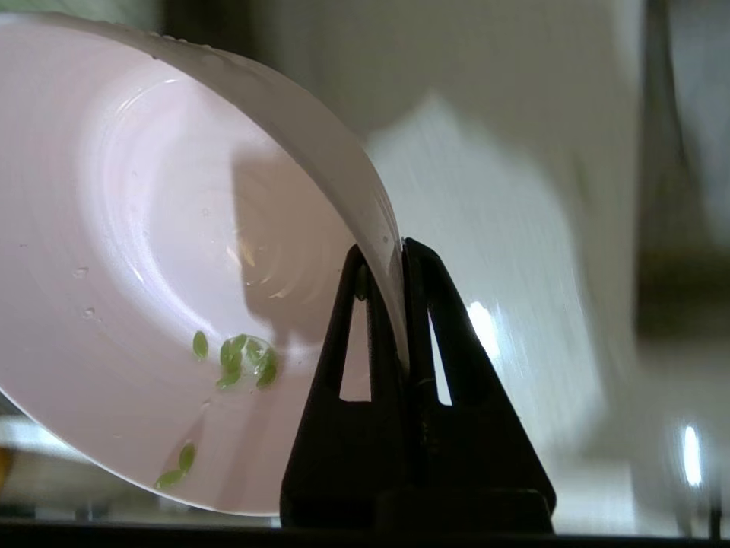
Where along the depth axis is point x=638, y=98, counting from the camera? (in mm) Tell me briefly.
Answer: It's about 335 millimetres away.
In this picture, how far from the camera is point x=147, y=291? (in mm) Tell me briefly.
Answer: 187 millimetres.
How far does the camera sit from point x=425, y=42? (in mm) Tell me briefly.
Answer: Estimated at 343 millimetres.
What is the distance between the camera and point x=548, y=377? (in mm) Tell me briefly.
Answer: Depth: 385 millimetres.
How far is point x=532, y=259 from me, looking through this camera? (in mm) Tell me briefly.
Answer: Depth: 372 millimetres.
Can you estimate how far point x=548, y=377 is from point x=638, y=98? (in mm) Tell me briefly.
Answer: About 210 millimetres apart.
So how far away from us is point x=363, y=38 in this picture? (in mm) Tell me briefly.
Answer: Looks like 347 millimetres.
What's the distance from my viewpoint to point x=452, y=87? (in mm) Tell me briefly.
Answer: Roughly 349 millimetres.
